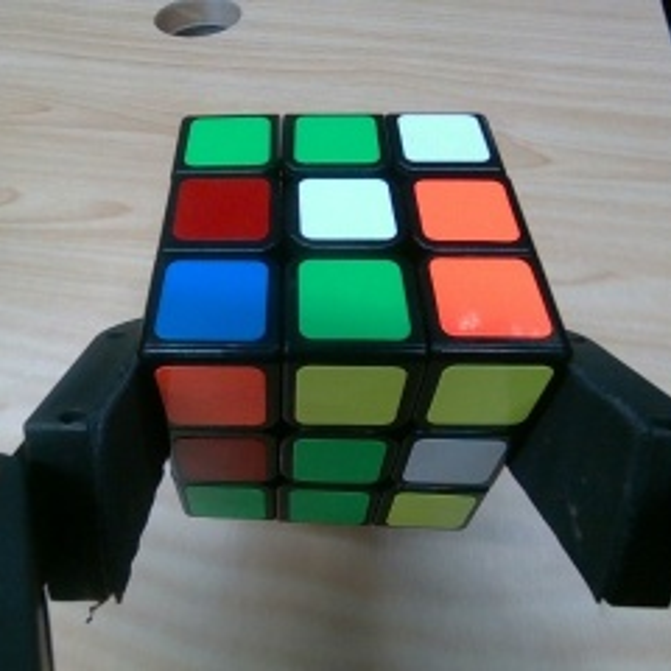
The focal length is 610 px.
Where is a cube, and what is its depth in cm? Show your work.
Pixel: (356, 342)
Edges: (146, 320), (557, 320)
Size in the image = 557 - 146 = 411 px
Actual size ≈ 5.3 cm
Distance from the camera = focal length × actual size / size in the image = 610 × 5.3 / 411 = 7.9 cm
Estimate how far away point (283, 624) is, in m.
0.148
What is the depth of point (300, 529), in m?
0.162
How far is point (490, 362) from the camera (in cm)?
7.5
